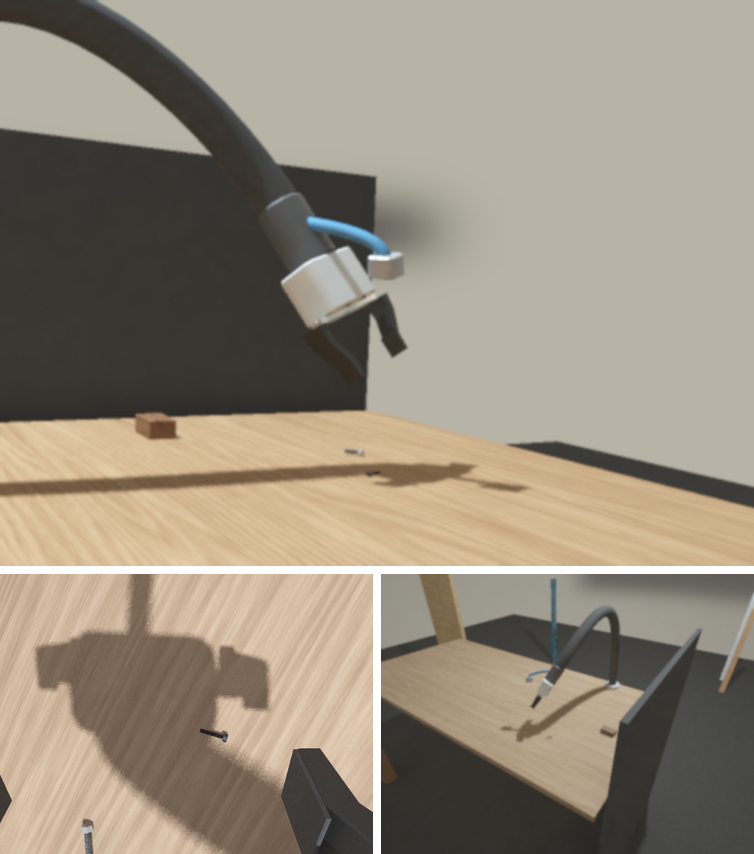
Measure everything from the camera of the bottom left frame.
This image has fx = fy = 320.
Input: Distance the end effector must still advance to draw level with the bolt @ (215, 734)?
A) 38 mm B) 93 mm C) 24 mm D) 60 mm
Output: B)
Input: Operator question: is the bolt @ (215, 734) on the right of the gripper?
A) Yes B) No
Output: A)
